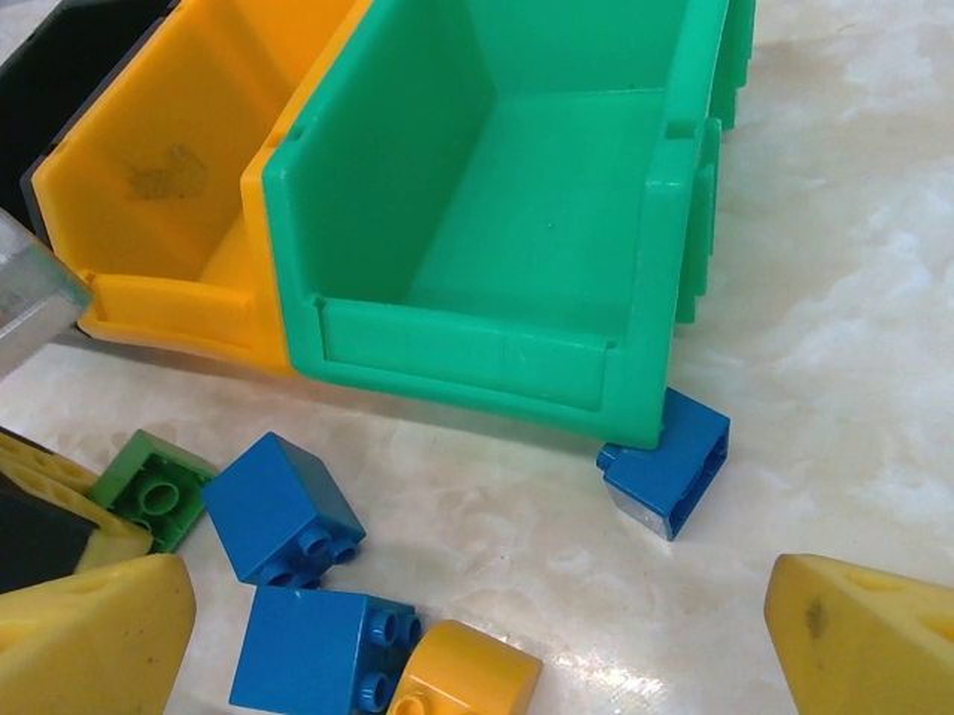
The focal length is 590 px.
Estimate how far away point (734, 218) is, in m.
0.21
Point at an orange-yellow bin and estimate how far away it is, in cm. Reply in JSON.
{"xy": [151, 216], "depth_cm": 26.1}
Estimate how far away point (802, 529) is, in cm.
16.2
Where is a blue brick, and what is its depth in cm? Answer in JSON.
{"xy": [322, 651], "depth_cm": 15.9}
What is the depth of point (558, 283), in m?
0.22
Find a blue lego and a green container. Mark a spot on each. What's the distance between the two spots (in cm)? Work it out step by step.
Blue lego: pixel (658, 484), depth ≈ 14.9 cm
Green container: pixel (492, 182), depth ≈ 25.7 cm
Difference across the image ≈ 11.7 cm
Depth difference = 25.7 - 14.9 = 10.8 cm
Total distance = √(difference across the image² + depth difference²) = √(11.7² + 10.8²) = 15.9 cm
